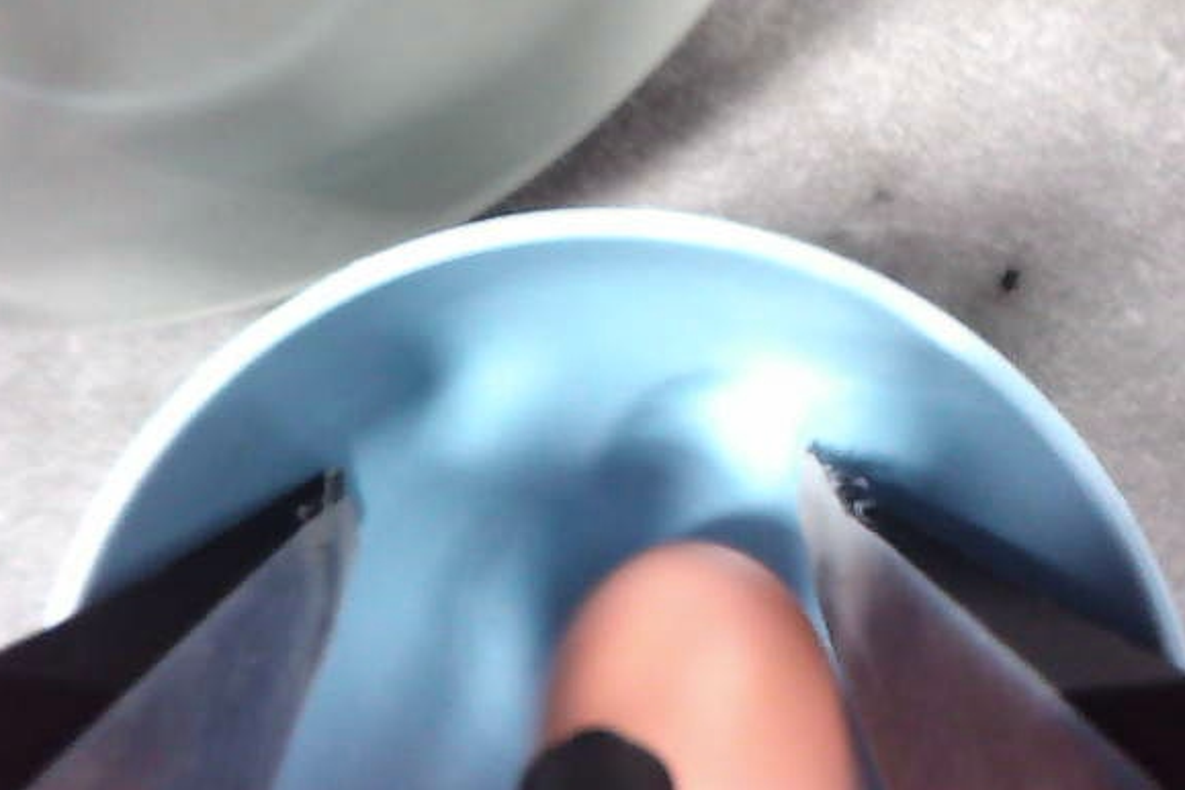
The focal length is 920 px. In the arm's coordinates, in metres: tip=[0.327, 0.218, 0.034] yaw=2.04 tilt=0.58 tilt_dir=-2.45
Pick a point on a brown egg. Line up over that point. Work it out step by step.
Brown egg: pixel (700, 668)
Where the gripper would land: (588, 494)
Offset right in the picture ≈ 0.016 m
Offset up in the picture ≈ -0.021 m
Picture right, in the arm's axes = (cos(yaw), sin(yaw)) = (cos(2.04), sin(2.04)) = (-0.452, 0.892)
Picture up, in the arm's axes = (-sin(yaw), cos(yaw)) = (-0.892, -0.452)
Move = offset right × picture right + offset up × picture up = 0.016 × (-0.452, 0.892) + (-0.021) × (-0.892, -0.452) = (0.012, 0.024) m
Goal = tip + move = (0.327, 0.218) + (0.012, 0.024) = (0.339, 0.242) m
Distance to move = √(0.012² + 0.024²) = 0.027 m
Already lined up (within 0.02 m)? 0.027 ≥ 0.02, so no
